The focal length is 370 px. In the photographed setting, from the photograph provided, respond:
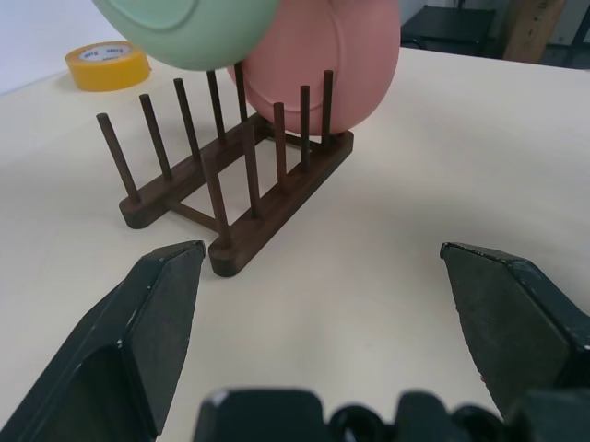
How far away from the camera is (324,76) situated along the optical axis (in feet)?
0.972

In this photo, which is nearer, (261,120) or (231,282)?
(231,282)

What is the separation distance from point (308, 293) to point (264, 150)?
0.637ft

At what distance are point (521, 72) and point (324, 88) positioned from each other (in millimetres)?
411

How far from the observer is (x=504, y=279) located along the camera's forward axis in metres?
0.076

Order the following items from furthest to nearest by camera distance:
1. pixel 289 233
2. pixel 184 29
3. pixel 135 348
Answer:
1. pixel 289 233
2. pixel 184 29
3. pixel 135 348

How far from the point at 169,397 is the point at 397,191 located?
11.47 inches

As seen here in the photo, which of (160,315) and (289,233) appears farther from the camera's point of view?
(289,233)

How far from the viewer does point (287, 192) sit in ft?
1.003

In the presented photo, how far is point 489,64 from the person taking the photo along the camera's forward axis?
1.845ft

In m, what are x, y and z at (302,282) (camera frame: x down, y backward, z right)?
(0.042, -0.259, 0.006)

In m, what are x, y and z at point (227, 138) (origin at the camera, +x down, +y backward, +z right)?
(-0.087, -0.373, -0.069)

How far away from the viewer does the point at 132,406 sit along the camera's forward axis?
0.065 meters

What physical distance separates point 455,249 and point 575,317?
3.8cm

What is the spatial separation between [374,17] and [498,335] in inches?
10.21

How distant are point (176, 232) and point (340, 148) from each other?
0.571 ft

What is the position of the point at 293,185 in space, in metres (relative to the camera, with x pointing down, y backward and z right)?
(-0.032, -0.313, -0.001)

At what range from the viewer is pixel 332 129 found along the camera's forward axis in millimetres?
341

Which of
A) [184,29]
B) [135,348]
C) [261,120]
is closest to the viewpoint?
[135,348]

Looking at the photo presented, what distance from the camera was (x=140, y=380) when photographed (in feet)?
0.205

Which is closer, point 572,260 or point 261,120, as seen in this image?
point 572,260

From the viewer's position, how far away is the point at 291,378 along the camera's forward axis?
0.669ft

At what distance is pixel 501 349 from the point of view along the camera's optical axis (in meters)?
0.076
